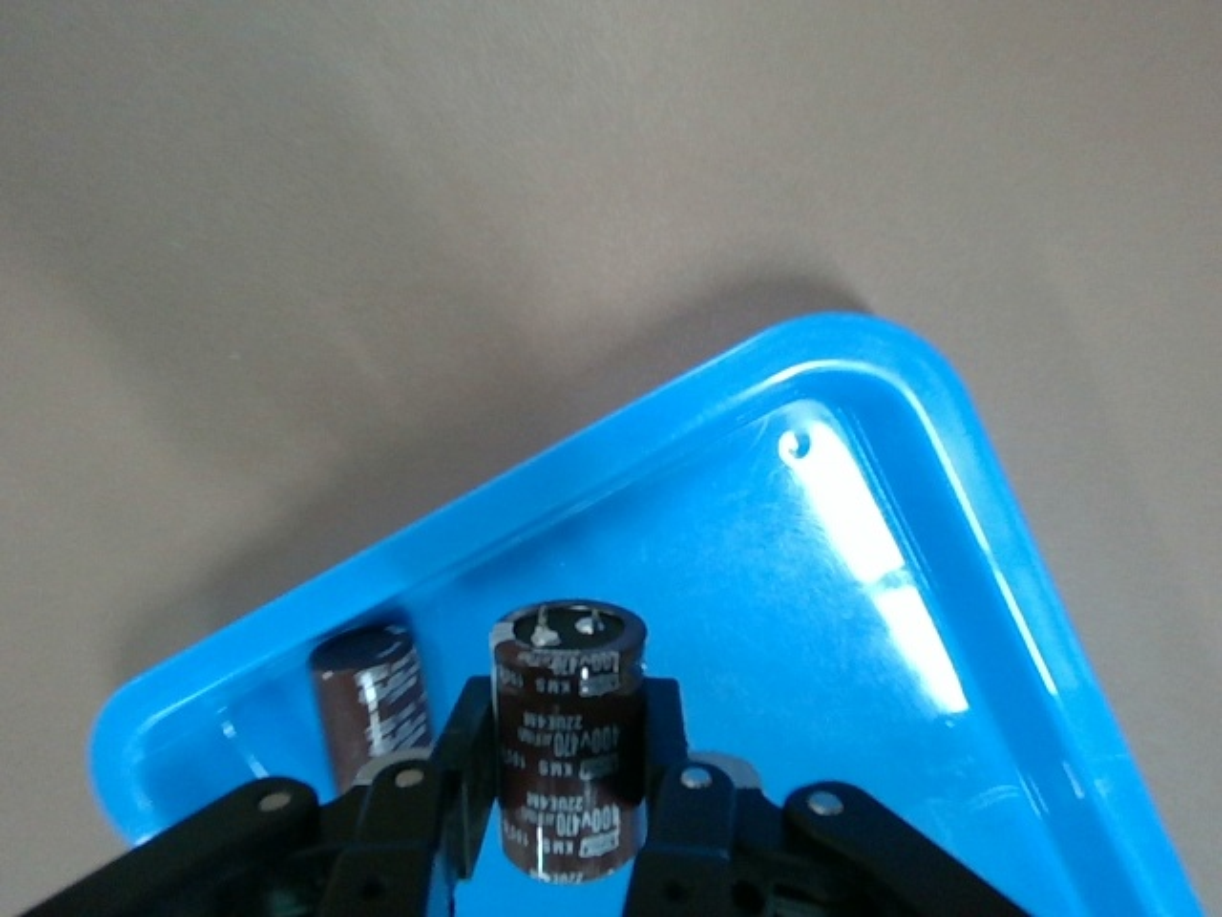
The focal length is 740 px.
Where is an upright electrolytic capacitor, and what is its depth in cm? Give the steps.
Position in the image: (568, 734)
Opposite edges: (568, 600), (568, 881)
Span in the image = 881 - 600 = 281 px
Actual span: about 5.2 cm
Distance from the camera = focal length * actual span / span in the image = 740 * 5.2 / 281 = 13.7 cm
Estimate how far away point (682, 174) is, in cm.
19.0
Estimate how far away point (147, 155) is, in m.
0.194
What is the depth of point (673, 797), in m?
0.112
